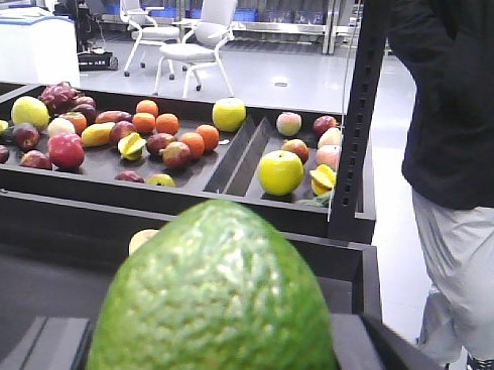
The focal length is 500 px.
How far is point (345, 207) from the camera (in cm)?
90.1
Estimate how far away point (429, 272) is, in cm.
123.5
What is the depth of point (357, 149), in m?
0.845
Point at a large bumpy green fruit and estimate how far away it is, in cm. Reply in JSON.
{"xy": [214, 335], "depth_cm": 8.9}
